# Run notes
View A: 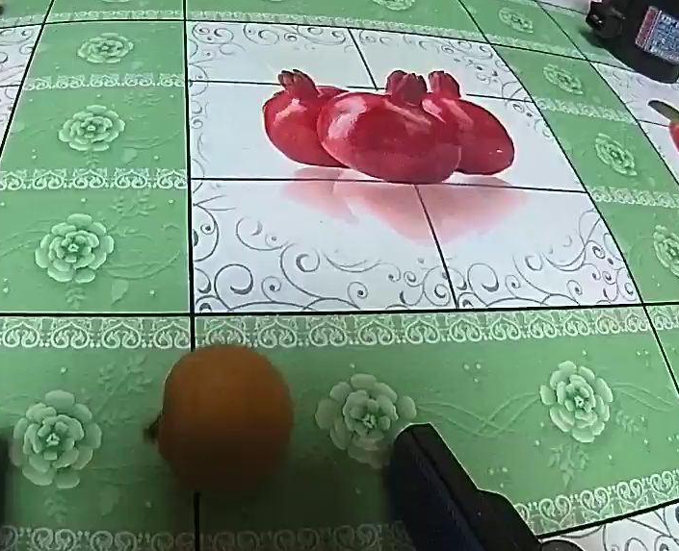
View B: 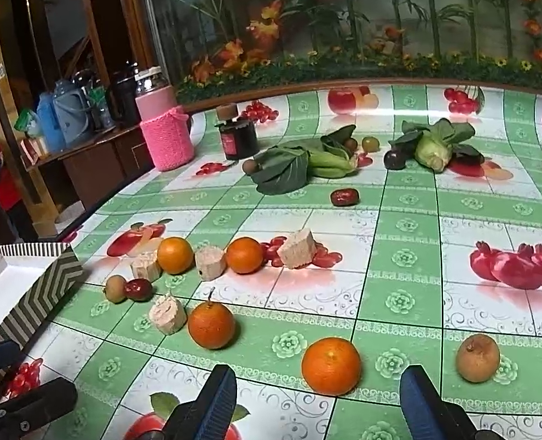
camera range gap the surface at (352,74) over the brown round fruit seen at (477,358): 109 centimeters
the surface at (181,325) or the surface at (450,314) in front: the surface at (450,314)
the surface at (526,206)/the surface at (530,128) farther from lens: the surface at (530,128)
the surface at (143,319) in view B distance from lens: 26 centimeters
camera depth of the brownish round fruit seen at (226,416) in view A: 10 centimeters
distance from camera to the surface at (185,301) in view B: 27 centimeters
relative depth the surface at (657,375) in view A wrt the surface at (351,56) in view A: -7 centimeters
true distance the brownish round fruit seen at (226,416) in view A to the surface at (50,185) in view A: 10 centimeters
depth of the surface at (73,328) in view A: 13 centimeters
